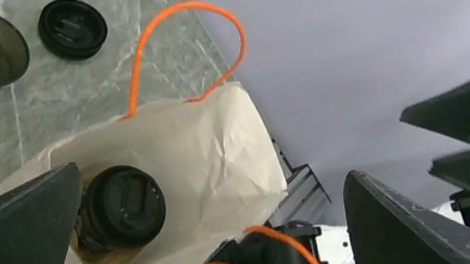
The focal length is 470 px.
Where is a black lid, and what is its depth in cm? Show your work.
Pixel: (72, 29)
Edges: (41, 14), (101, 44)
Size in the image = √((101 − 41)² + (44 − 14)²) = 67 px
Real size ≈ 8.8 cm
Distance from the camera = focal length × real size ÷ size in the image = 470 × 8.8 ÷ 67 = 61.7 cm
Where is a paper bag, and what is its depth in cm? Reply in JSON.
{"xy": [205, 148], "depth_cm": 48.1}
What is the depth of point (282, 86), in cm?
90.2
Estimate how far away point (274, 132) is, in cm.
95.0
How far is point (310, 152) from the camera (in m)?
0.923
